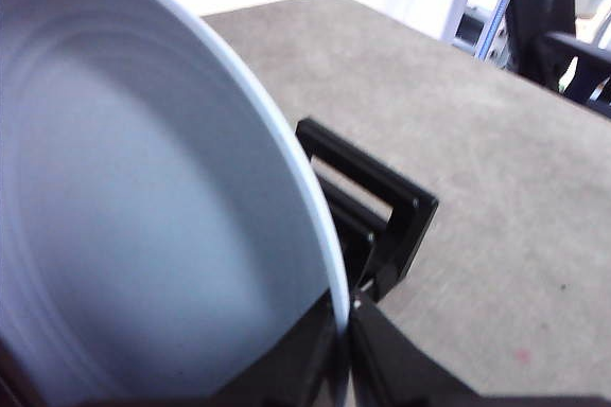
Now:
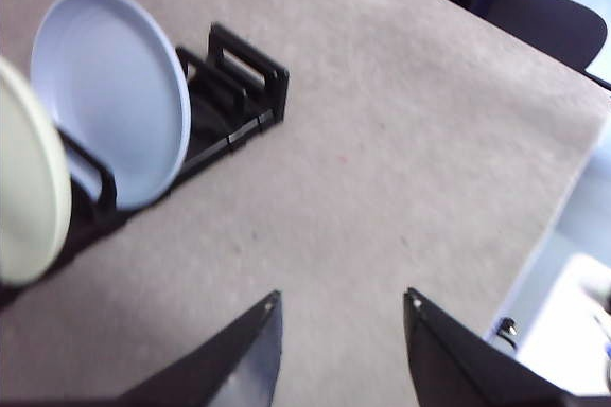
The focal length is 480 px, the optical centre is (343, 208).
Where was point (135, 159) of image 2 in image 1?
hidden
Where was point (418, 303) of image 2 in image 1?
on the gripper
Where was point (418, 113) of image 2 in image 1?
[607, 264]
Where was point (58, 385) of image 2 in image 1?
out of view
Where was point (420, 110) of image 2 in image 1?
[607, 259]
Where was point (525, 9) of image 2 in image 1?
hidden
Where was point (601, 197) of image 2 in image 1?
out of view
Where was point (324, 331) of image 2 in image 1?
out of view
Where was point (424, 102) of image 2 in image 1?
[607, 244]
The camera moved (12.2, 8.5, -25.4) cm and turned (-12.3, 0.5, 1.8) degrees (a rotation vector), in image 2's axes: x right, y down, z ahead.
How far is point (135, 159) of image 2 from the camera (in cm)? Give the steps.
Match in image 1: hidden, so can't triangulate
Depth by eye ≈ 46.6 cm
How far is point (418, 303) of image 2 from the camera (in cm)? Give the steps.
Match in image 1: it moves with the camera, so can't triangulate
Depth by eye ≈ 12.0 cm
